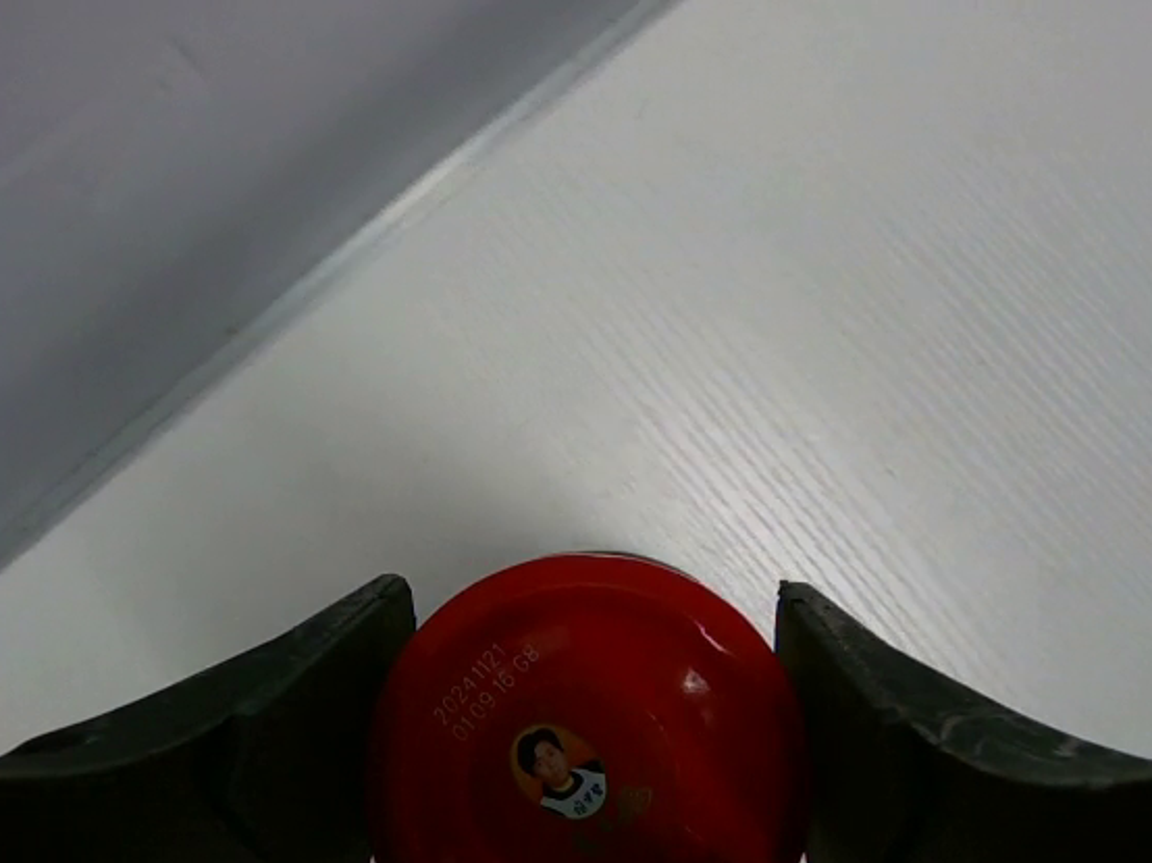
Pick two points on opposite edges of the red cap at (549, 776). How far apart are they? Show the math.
Physical size ~ 5.7 cm
Edge pixels: (371, 776), (805, 776)
Apparent size = 805 - 371 = 434 px
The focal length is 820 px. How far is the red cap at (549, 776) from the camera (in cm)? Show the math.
Depth = focal length * physical size / apparent size = 820 * 5.7 / 434 = 10.8 cm
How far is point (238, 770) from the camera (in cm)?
7.9
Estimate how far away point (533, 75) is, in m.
0.27
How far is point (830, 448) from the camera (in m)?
0.26
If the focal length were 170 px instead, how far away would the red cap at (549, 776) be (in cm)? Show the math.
Depth = focal length * physical size / apparent size = 170 * 5.7 / 434 = 2.2 cm
